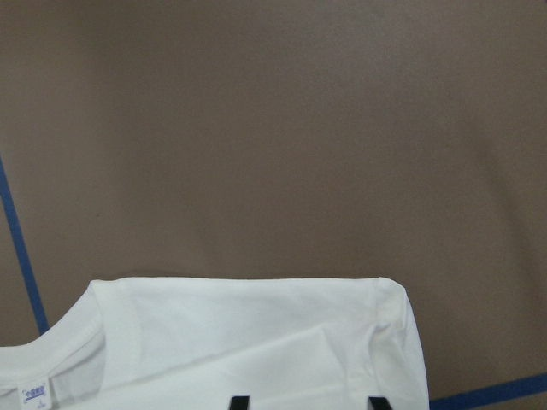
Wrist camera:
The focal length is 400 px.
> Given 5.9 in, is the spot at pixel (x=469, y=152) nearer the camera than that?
no
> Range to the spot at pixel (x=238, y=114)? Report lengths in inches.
roughly 10.4 in
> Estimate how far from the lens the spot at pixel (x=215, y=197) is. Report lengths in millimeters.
roughly 266 mm
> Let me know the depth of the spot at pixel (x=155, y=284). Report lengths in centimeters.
roughly 27.2 cm
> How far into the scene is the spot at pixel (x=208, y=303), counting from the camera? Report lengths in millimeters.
roughly 263 mm
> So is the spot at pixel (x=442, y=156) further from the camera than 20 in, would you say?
no
